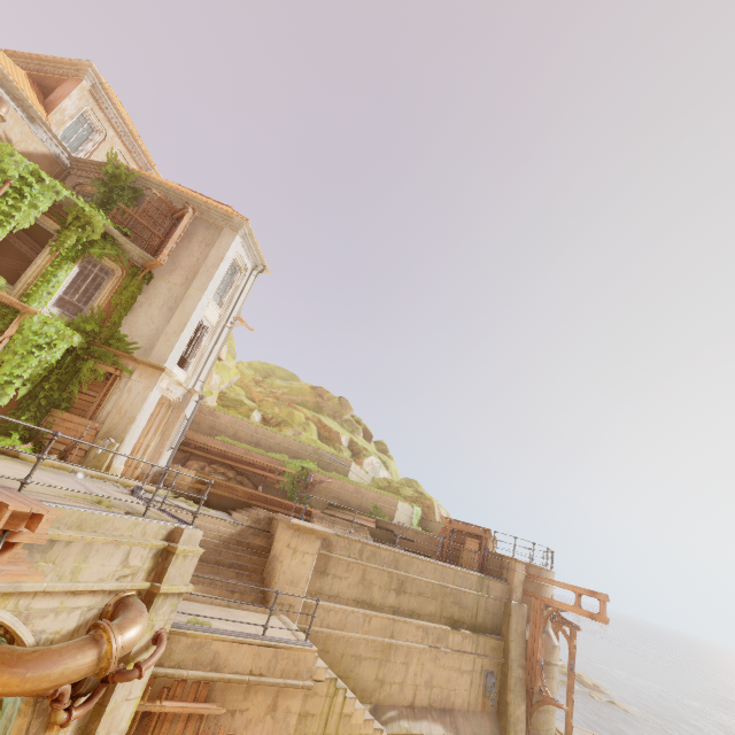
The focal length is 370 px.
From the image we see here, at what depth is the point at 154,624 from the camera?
684cm

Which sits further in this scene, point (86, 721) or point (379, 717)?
point (379, 717)

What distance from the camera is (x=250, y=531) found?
518 inches

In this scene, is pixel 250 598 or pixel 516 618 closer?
pixel 250 598

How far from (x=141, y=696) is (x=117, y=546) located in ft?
11.1

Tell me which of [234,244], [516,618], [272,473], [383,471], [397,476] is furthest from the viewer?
[397,476]

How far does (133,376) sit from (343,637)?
1258 centimetres

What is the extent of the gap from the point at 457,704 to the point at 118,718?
41.2ft

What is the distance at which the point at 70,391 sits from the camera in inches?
558

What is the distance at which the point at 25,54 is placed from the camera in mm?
17906

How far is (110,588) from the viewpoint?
6.16 metres

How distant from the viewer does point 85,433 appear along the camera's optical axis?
1392cm

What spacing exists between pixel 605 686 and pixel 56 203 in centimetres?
6829

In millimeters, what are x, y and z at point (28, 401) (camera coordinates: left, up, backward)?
(12394, -1237, -13422)

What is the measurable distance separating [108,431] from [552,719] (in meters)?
22.2

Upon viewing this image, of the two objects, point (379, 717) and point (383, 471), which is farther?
point (383, 471)

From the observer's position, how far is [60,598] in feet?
18.4

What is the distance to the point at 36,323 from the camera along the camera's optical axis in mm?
13430

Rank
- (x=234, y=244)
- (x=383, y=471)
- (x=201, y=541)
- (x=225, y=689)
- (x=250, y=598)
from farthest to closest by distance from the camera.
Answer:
(x=383, y=471) → (x=234, y=244) → (x=201, y=541) → (x=250, y=598) → (x=225, y=689)

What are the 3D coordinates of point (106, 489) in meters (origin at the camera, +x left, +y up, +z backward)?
(7.30, -3.42, -10.27)

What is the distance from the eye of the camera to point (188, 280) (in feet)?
56.6

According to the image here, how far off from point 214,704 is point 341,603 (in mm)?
5458

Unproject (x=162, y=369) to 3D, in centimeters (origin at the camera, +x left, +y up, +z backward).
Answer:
(856, -7, -1535)
